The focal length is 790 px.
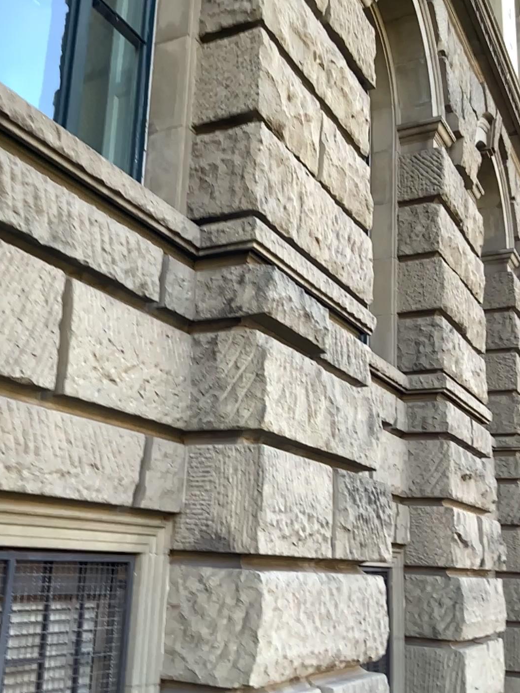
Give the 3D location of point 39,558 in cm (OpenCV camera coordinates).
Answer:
(-81, 78, 291)

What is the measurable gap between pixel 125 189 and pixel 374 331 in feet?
7.24

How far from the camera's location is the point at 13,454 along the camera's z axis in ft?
8.46

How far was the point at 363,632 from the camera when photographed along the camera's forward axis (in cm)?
405

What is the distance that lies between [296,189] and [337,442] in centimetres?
131

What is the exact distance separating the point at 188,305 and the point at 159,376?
38cm

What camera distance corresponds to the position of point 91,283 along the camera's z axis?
118 inches

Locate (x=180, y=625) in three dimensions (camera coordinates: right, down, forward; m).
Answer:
(-0.32, 1.13, 3.19)

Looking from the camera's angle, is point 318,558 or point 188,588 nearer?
point 188,588

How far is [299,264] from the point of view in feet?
13.1

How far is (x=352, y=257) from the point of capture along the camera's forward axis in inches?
183

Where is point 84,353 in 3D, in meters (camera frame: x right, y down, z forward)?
(-0.65, 0.03, 2.92)

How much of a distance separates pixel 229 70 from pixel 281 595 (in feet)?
8.08

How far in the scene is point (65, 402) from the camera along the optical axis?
283cm

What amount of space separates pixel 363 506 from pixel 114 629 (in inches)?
62.0

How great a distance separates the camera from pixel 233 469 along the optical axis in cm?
324

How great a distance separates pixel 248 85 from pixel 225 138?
276 millimetres

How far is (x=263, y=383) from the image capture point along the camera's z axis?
3.45 meters

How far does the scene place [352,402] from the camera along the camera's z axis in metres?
4.33
